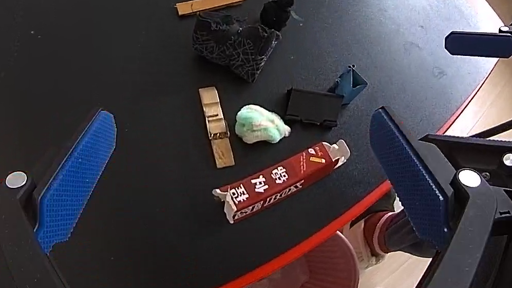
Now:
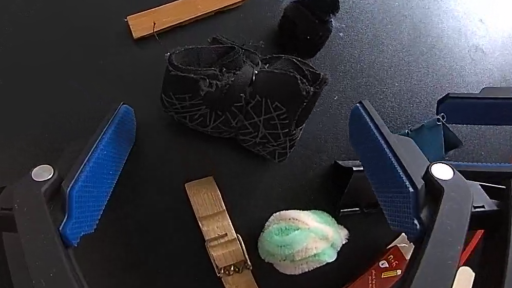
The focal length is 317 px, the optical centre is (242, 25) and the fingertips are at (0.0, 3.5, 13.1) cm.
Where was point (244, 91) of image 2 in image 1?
[234, 36]
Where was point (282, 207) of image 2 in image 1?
[250, 103]
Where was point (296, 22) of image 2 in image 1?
[268, 11]
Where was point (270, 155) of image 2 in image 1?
[246, 75]
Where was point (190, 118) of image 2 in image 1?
[205, 48]
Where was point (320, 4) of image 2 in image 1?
[283, 2]
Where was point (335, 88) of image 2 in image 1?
[293, 51]
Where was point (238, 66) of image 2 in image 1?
[231, 23]
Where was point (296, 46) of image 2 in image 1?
[269, 25]
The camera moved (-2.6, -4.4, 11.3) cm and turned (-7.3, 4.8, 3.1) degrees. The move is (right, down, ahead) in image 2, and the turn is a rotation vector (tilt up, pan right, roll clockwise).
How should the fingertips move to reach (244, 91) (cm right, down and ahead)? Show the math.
Same point in image 1: (234, 36)
Lens distortion: small
Without the rotation = (234, 36) rotated by (7.3, -4.8, -3.1) degrees = (207, -3)
Disparity in y = -3 − 91 = -94 px
Pixels from centre = -3 − 25 = -28 px
Depth = (focal length × move down − pixels from centre × move ahead) / disparity = (317 × (-4.4) − (-28) × 11.3) / (-94) = (-1394.8 − (-316.4)) / (-94) = -1078.4 / (-94) = 11.5 cm
Right of the camera = (x − centre x) × depth / focal length = (244 − 242) × 11.5 / 317 = 0.1 cm
Down from the camera = (y − centre y) × depth / focal length = (91 − 25) × 11.5 / 317 = 2.4 cm
Offset = (right, down, depth) − fingertips = (0.1, 2.4, 11.5) − (0.0, 3.5, 13.1) = (0.1, -1.1, -1.6) cm
Is that point where the fingertips would close? maybe
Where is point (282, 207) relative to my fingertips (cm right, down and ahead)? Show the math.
Same point in image 1: (250, 103)
Lens distortion: too large to triangulate
Estimated depth ≈ 11.6 cm
Right of the camera ≈ 1.7 cm
Down from the camera ≈ 7.6 cm
Offset = (right, down, depth) − fingertips = (1.7, 7.6, 11.6) − (0.0, 3.5, 13.1) = (1.7, 4.1, -1.5) cm
Is that point where the fingertips would close? no
